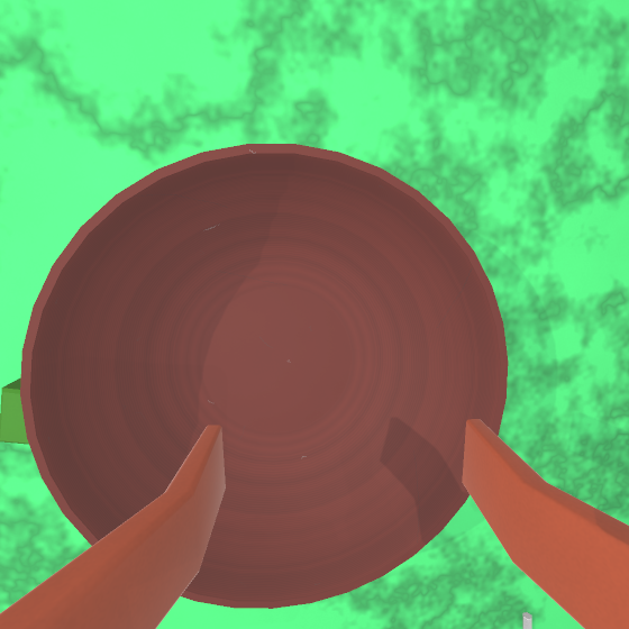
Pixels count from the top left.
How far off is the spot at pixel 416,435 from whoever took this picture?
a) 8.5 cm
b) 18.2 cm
b
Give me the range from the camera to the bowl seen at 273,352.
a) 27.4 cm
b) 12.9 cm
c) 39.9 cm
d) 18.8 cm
d
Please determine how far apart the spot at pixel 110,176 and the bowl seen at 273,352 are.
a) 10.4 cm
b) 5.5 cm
a
